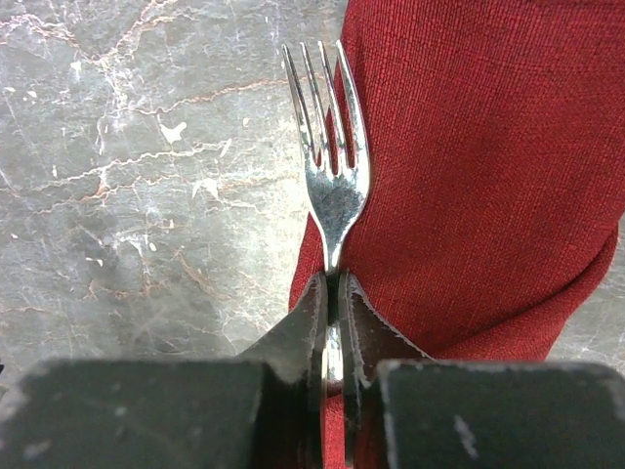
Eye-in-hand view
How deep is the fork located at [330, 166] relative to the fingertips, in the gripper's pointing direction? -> 2.4cm along the approach axis.
